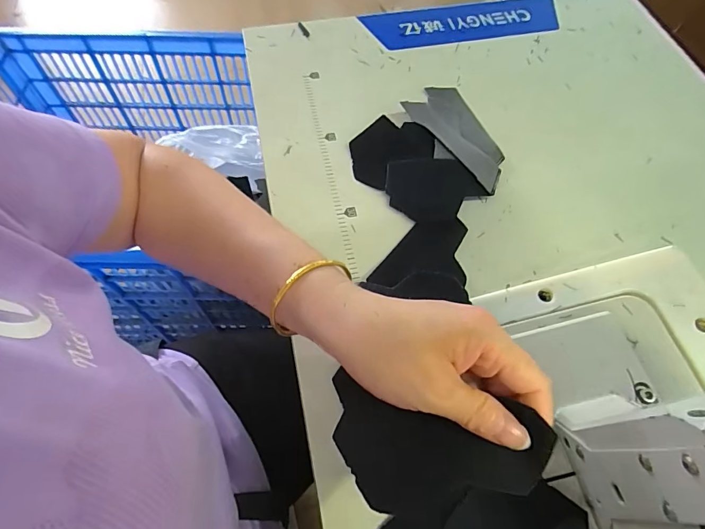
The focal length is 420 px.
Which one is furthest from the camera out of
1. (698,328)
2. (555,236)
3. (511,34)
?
(511,34)

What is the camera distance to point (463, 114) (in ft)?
1.547

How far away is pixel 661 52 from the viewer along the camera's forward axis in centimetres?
54.9

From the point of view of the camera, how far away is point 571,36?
0.560 meters

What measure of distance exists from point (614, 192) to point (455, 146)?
0.169 meters

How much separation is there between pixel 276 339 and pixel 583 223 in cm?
35.5

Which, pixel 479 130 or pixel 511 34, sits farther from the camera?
pixel 511 34

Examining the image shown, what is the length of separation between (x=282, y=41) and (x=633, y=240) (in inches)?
17.87

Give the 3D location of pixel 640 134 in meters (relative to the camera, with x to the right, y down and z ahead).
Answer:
(0.325, -0.147, 0.478)

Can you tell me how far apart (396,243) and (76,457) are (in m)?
0.297

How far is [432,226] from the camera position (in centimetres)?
39.9

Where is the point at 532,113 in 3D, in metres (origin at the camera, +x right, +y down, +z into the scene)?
(0.208, -0.174, 0.488)

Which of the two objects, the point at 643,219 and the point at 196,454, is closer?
the point at 196,454

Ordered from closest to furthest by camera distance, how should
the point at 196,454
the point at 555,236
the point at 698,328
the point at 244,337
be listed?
the point at 196,454, the point at 698,328, the point at 555,236, the point at 244,337

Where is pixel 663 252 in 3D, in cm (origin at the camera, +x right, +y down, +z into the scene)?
(26.8, -1.1, 36.4)

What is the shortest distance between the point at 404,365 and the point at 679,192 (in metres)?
0.403

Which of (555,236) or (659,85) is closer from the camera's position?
(555,236)

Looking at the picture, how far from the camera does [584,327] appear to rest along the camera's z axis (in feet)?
1.106

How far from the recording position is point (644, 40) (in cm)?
56.1

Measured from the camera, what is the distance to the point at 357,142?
0.443 m

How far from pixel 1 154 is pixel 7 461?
0.148 metres

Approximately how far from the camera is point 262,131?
0.464 meters

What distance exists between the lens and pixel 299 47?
52.2 centimetres
